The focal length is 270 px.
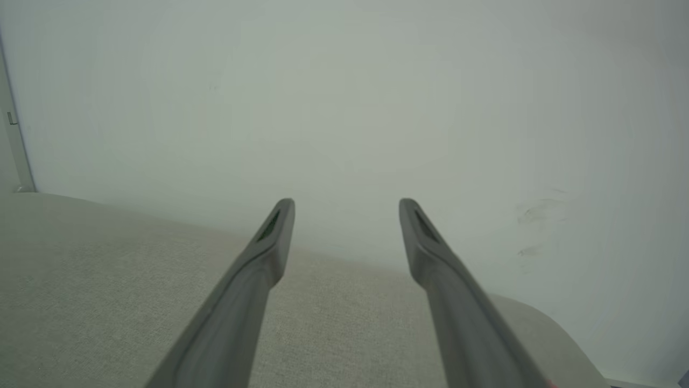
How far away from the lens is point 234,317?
0.063m

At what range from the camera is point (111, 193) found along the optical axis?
0.741 meters

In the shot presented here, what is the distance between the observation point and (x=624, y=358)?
61.2 cm

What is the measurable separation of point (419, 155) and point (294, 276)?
348 millimetres

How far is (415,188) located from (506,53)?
305 millimetres

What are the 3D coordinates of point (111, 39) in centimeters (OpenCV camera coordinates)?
(-55.7, -36.1, 60.7)

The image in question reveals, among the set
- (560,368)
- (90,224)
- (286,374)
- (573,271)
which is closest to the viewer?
(286,374)

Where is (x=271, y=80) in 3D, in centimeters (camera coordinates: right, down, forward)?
(-15.6, -23.6, 56.8)

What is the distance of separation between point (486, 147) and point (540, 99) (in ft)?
0.418

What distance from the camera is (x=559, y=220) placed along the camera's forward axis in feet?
1.787

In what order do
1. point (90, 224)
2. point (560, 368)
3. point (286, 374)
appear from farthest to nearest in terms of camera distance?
point (90, 224) → point (560, 368) → point (286, 374)

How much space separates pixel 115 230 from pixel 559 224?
0.853 metres

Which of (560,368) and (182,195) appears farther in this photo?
(182,195)

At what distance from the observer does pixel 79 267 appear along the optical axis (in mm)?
337

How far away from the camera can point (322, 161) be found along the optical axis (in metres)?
0.596

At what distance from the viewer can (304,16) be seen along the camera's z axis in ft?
1.714

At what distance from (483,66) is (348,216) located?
0.410 m

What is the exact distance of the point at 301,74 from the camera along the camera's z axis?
21.78 inches

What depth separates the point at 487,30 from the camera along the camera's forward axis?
47.7cm

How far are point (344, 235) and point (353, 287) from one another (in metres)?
0.242

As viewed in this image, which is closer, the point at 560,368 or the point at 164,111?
the point at 560,368

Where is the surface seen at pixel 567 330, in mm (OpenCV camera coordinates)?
(541, 340, 611)

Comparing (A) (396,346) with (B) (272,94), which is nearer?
(A) (396,346)
